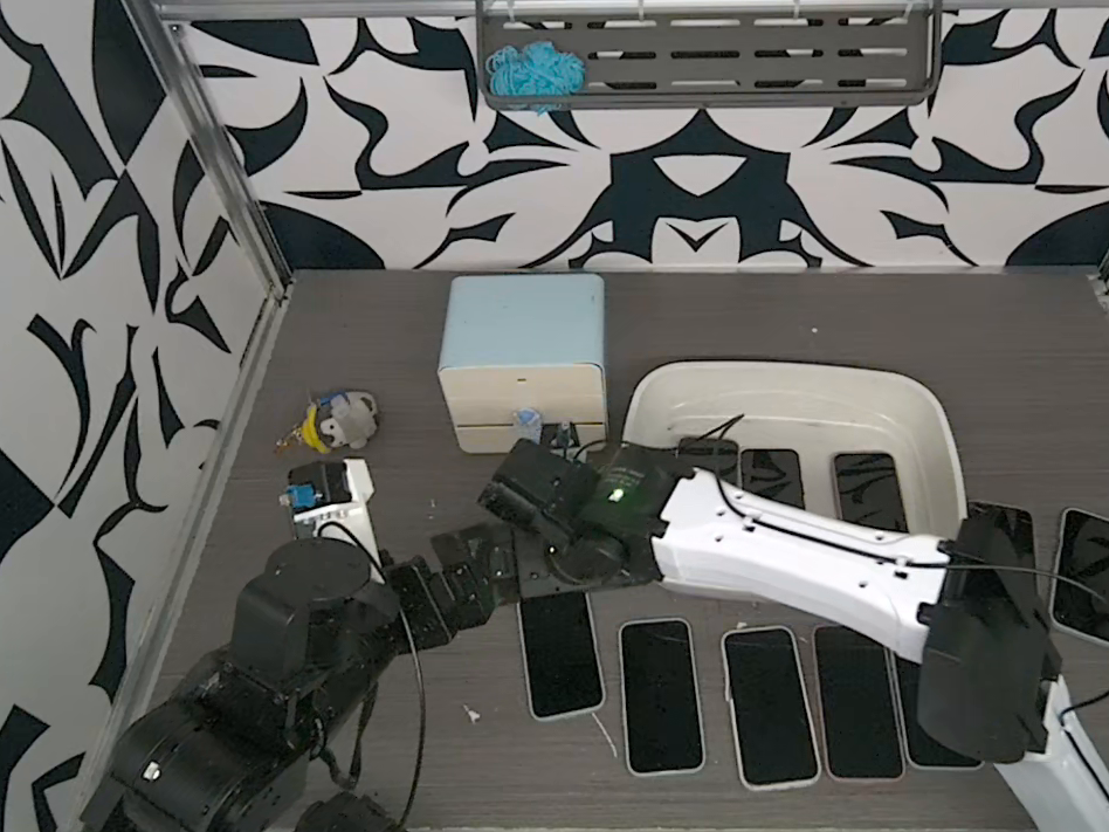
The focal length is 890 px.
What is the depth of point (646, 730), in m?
0.83
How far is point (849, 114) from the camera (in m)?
1.08
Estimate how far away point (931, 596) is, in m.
0.51
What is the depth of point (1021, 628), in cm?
53.7
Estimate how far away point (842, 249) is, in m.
1.25
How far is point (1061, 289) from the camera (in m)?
1.24
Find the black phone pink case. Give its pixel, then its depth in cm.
(658, 655), 88.5 cm
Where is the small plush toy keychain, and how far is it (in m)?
(343, 421), 1.014 m
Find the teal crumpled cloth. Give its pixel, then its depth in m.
(538, 73), 0.922 m
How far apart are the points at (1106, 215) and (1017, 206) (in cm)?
12.2
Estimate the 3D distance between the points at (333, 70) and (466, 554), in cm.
67.1
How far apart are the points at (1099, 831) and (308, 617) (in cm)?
54.3
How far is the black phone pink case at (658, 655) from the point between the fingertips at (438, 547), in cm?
29.5
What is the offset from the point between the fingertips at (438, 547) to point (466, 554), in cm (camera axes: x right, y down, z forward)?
4.2, -1.4, -9.3
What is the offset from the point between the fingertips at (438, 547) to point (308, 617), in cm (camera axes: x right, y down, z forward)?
-1.4, -1.0, -22.8
